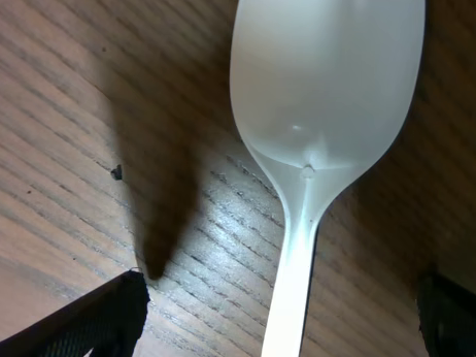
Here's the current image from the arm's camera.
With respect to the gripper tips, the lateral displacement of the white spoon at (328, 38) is 1.1 cm to the right.
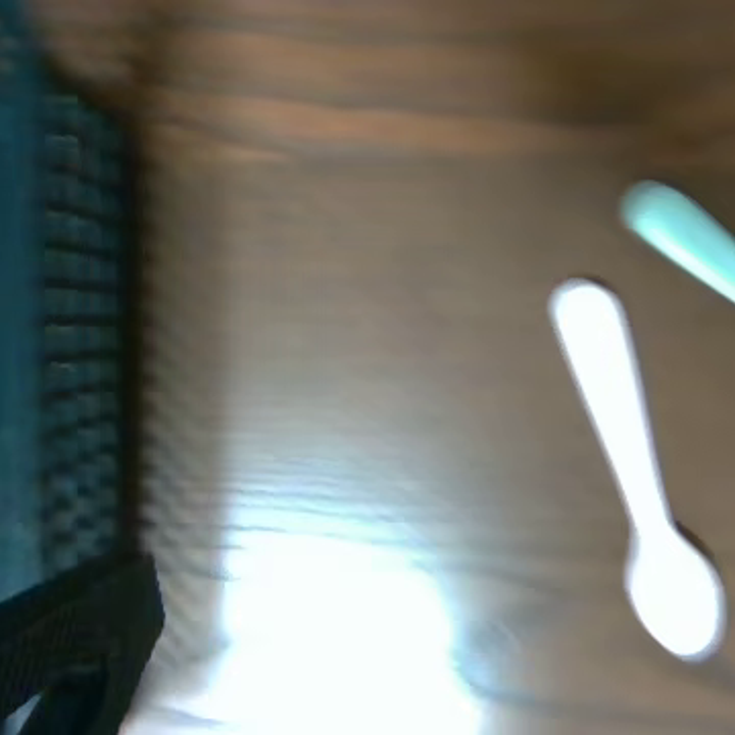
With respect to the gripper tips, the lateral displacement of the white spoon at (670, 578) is 8.5 cm to the right.
